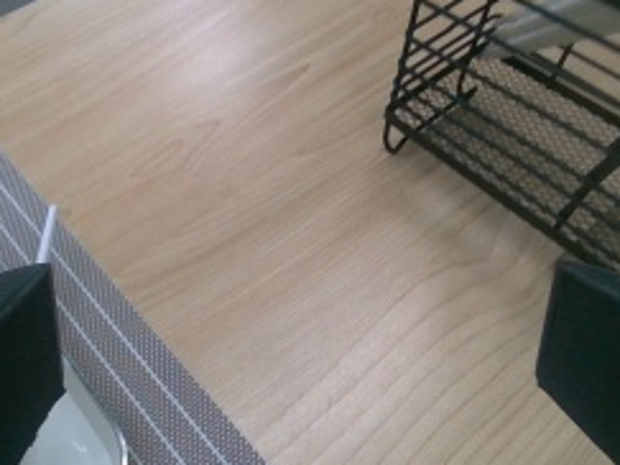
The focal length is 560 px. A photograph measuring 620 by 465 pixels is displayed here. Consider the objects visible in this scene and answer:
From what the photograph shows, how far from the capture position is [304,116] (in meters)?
0.327

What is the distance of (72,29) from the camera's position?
0.366m

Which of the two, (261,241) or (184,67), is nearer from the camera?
(261,241)

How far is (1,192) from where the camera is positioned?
282 millimetres

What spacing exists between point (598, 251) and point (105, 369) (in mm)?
236

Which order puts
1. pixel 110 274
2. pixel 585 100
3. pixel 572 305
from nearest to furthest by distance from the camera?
pixel 572 305, pixel 110 274, pixel 585 100

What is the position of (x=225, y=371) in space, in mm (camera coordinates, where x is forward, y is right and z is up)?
(233, -37, -60)

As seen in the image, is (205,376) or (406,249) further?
(406,249)

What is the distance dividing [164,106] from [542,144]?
0.703 ft

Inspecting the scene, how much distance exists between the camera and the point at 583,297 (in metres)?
0.090

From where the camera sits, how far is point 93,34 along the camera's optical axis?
36.5cm

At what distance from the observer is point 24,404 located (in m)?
0.075

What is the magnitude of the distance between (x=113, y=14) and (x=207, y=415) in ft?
0.959

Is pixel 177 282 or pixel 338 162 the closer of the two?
pixel 177 282

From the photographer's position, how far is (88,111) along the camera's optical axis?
0.321 m

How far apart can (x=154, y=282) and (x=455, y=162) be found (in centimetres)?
15.1

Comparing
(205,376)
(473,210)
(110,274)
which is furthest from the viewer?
(473,210)

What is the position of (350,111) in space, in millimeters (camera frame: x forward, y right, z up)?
(331, 22, 70)

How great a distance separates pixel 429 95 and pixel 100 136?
0.190 meters

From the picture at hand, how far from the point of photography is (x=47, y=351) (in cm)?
8.3

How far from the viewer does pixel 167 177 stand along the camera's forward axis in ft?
0.967

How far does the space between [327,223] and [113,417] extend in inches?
5.38

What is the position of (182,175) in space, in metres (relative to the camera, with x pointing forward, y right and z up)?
(0.296, -0.070, 0.031)
